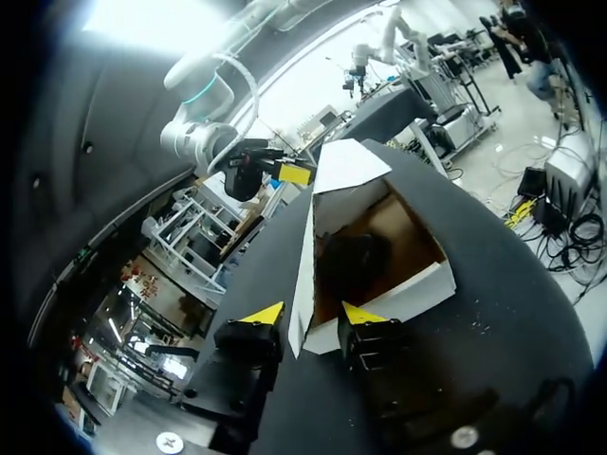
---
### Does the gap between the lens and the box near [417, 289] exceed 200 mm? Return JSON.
{"answer": false}

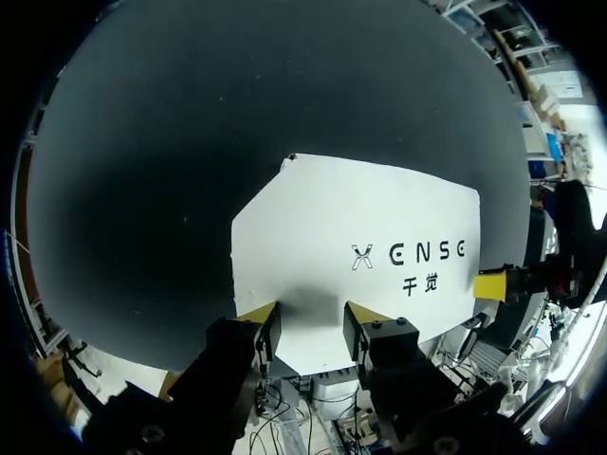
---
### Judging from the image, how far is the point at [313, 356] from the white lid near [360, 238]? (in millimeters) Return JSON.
{"answer_mm": 107}

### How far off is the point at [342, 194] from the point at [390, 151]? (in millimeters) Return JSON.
{"answer_mm": 76}

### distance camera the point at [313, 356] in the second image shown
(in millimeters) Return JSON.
{"answer_mm": 146}

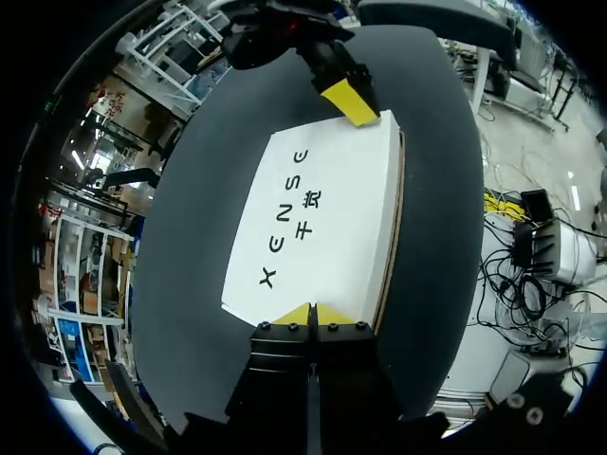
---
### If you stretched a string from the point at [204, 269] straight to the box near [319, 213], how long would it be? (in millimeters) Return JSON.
{"answer_mm": 224}

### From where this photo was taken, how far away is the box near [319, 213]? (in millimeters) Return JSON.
{"answer_mm": 142}

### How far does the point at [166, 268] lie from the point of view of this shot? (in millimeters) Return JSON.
{"answer_mm": 327}

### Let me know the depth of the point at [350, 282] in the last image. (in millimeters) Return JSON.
{"answer_mm": 117}

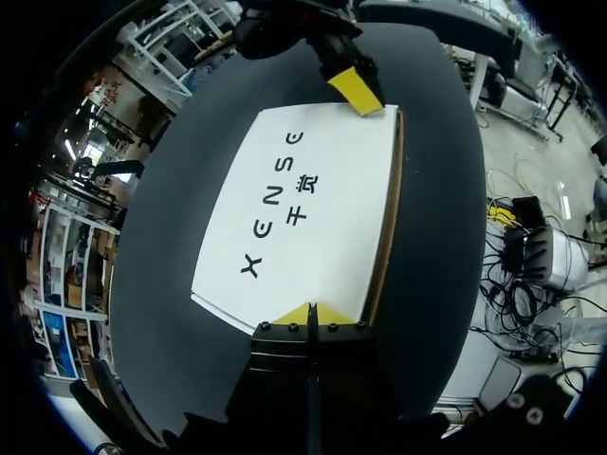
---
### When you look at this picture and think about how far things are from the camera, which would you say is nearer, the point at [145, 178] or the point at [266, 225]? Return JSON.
{"answer": "point at [266, 225]"}

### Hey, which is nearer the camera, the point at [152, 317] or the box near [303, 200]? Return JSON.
{"answer": "box near [303, 200]"}

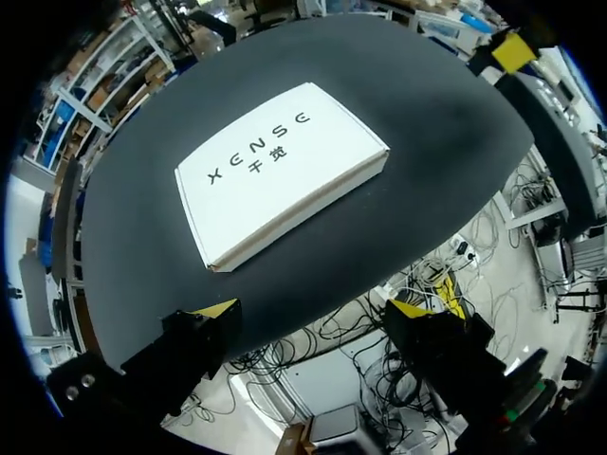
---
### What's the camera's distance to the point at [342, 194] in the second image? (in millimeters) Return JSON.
{"answer_mm": 145}

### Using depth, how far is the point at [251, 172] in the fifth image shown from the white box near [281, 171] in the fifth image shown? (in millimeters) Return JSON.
{"answer_mm": 29}

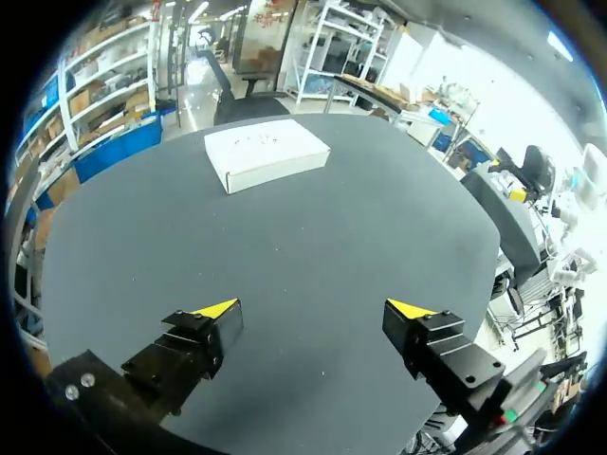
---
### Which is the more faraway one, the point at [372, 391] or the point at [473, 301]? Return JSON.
{"answer": "point at [473, 301]"}

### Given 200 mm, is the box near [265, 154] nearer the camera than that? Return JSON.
{"answer": false}

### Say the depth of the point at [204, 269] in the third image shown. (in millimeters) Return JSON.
{"answer_mm": 271}

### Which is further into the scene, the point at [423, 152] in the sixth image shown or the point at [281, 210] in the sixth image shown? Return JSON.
{"answer": "point at [423, 152] in the sixth image shown"}

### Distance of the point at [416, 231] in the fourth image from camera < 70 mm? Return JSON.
{"answer": false}

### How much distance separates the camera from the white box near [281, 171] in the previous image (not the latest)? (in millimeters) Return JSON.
{"answer_mm": 171}

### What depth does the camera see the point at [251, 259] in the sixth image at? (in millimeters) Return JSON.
{"answer_mm": 240}

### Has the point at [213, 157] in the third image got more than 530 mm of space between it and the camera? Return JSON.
{"answer": false}

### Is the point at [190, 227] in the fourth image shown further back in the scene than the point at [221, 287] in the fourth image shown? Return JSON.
{"answer": true}

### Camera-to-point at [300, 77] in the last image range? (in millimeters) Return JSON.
{"answer_mm": 2263}

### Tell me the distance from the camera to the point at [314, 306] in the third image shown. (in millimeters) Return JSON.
{"answer_mm": 123}

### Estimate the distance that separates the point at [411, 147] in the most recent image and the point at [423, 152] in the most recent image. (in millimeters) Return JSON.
{"answer_mm": 67}

